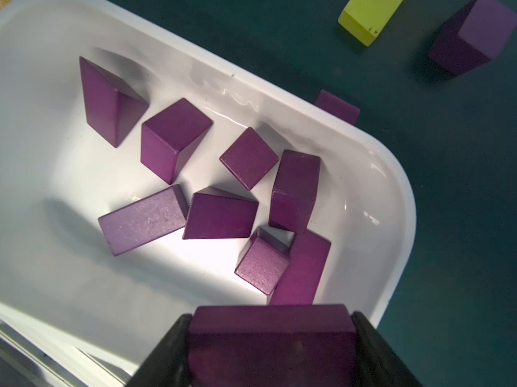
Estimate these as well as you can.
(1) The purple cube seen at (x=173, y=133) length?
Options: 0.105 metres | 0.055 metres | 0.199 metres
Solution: 0.055 metres
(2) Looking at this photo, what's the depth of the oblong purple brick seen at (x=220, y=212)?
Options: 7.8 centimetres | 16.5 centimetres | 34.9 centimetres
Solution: 16.5 centimetres
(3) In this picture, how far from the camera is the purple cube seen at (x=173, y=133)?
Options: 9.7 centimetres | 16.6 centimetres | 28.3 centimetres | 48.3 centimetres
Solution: 16.6 centimetres
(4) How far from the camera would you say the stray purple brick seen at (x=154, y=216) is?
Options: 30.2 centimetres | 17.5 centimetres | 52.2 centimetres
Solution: 17.5 centimetres
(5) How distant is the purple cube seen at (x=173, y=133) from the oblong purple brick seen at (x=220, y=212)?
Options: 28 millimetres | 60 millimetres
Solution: 60 millimetres
